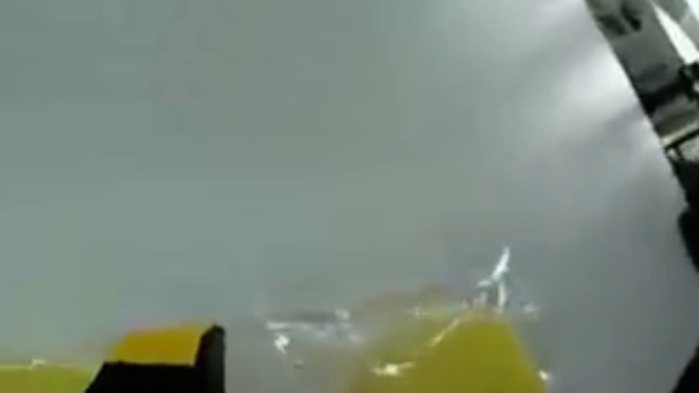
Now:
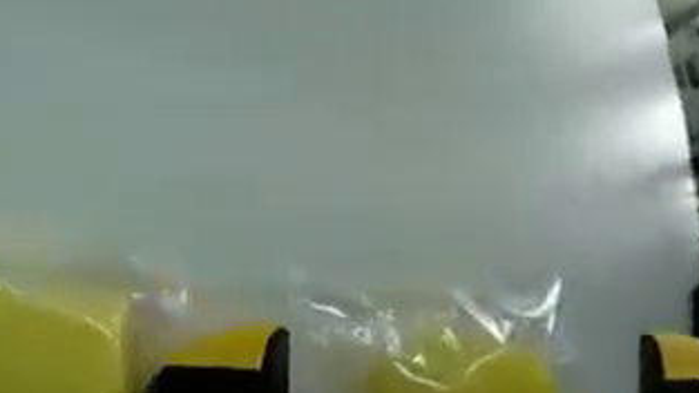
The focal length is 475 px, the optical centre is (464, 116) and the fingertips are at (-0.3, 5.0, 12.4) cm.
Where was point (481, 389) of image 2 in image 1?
[446, 357]
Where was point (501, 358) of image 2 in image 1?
[460, 326]
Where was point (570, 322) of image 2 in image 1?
[532, 283]
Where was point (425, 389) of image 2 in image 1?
[400, 364]
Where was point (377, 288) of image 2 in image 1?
[355, 299]
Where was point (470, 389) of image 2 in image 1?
[435, 359]
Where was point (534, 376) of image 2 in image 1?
[500, 332]
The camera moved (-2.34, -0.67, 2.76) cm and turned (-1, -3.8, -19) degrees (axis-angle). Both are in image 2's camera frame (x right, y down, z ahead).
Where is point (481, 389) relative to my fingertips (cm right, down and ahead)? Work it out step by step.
Match in image 1: (446, 357)
Lens distortion: too large to triangulate
Depth ≈ 13.7 cm
Right of the camera ≈ 0.5 cm
Down from the camera ≈ 8.9 cm
From the fingertips = (right, down, depth) - fingertips = (0.5, 8.9, 13.7) - (-0.3, 5.0, 12.4) = (0.8, 3.9, 1.3) cm
Is that point where the fingertips would close? no
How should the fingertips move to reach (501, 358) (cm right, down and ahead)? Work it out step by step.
Match in image 1: (460, 326)
Lens distortion: too large to triangulate
Depth ≈ 14.8 cm
Right of the camera ≈ 1.3 cm
Down from the camera ≈ 8.3 cm
From the fingertips = (right, down, depth) - fingertips = (1.3, 8.3, 14.8) - (-0.3, 5.0, 12.4) = (1.6, 3.3, 2.4) cm
Is that point where the fingertips would close? no
